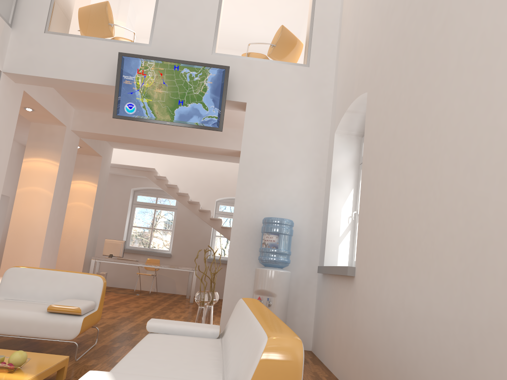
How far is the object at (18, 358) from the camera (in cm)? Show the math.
Endpoints: (8, 358), (27, 358)
Physical size ≈ 11.3 cm
Size in the image = 27 - 8 = 19 px
Focal length ≈ 440 px
Depth = focal length · physical size / size in the image = 440 · 11.3 / 19 = 261.7 cm
